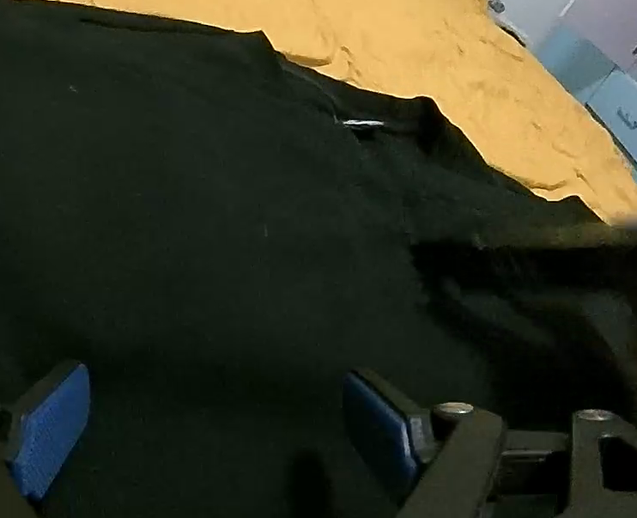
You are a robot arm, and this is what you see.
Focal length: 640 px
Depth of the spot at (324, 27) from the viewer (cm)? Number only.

58.0

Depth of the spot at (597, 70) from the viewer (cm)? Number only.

217.4

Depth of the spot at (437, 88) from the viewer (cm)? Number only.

65.5

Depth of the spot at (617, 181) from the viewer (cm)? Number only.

89.1

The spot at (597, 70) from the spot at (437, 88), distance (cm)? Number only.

185.2

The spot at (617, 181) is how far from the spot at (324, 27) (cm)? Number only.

55.5

